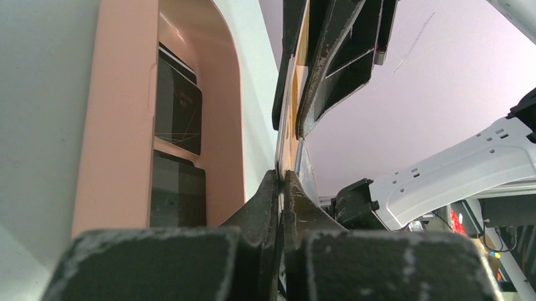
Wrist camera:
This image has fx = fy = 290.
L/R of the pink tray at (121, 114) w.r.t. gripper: left
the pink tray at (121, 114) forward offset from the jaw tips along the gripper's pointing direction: 8 mm
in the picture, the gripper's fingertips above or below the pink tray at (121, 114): below
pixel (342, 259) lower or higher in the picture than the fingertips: lower
